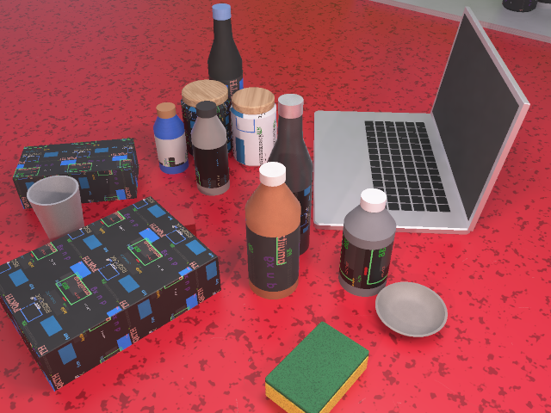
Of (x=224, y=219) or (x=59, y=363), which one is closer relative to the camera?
(x=59, y=363)

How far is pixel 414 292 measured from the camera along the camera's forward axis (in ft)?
2.310

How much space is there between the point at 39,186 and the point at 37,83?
0.526 m

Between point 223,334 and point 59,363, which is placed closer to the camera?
point 59,363

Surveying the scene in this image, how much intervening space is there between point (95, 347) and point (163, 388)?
8.9 cm

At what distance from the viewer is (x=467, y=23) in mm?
906

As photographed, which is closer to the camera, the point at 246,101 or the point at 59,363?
the point at 59,363

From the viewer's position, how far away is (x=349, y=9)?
5.024 ft

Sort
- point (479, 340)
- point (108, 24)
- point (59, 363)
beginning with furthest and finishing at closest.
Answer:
1. point (108, 24)
2. point (479, 340)
3. point (59, 363)

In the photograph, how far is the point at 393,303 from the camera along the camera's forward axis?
0.698 m

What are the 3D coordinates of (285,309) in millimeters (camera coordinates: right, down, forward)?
(13, 131, 696)

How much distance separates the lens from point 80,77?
1.212m

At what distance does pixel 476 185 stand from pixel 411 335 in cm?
26.3

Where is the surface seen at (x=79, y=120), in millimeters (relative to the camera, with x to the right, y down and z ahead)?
(-381, -169, 1066)

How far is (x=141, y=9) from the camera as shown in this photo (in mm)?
1538

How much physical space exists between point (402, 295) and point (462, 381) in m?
0.131

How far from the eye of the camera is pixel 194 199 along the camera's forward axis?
2.861 feet

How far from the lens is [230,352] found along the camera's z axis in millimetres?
646

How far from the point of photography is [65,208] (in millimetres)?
731

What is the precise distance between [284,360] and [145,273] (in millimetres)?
198

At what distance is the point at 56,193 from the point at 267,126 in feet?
1.110

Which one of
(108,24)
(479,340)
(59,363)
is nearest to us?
(59,363)

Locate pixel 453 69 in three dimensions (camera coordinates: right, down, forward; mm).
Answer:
(308, -238, 949)
